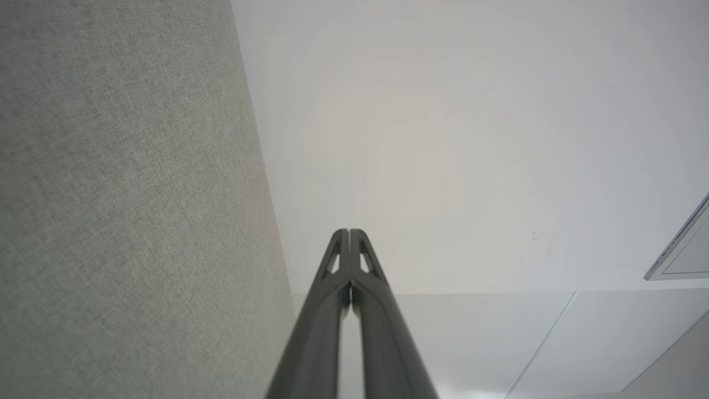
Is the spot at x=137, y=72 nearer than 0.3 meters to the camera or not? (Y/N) Y
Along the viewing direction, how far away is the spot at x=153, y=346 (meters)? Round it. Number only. 0.16
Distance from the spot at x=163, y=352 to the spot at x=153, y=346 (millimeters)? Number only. 11
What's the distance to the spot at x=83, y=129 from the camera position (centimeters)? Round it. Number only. 12
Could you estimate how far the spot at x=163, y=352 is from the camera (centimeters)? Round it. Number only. 17
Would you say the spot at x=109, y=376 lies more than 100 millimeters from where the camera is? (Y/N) Y
